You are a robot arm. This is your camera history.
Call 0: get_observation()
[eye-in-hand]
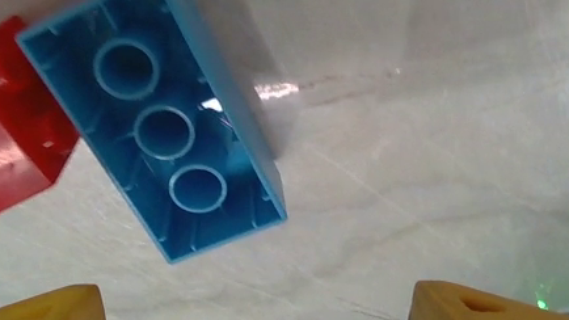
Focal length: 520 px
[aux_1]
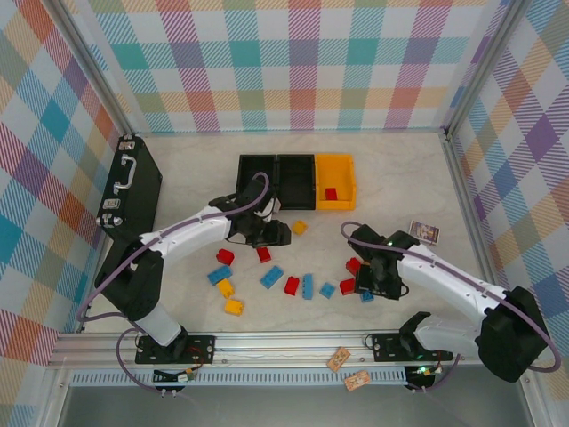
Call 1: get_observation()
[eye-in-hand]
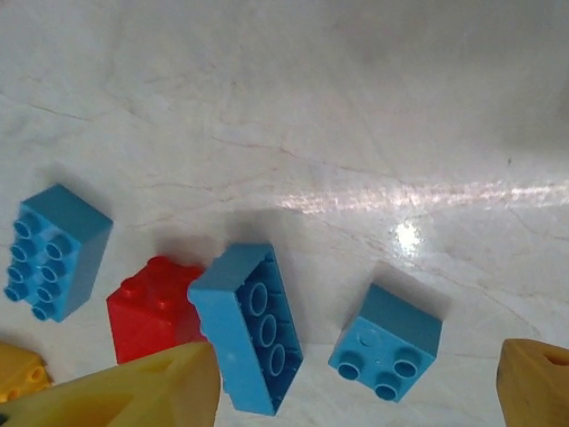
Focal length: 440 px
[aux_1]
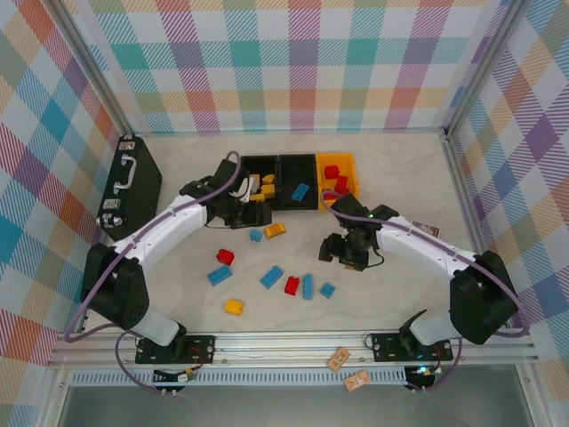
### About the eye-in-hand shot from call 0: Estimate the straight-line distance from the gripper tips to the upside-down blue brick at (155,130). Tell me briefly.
I estimate 44 mm.

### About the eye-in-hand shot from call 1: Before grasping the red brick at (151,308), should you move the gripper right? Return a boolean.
False

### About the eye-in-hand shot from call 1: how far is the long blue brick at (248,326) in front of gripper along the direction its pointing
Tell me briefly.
Looks like 65 mm.

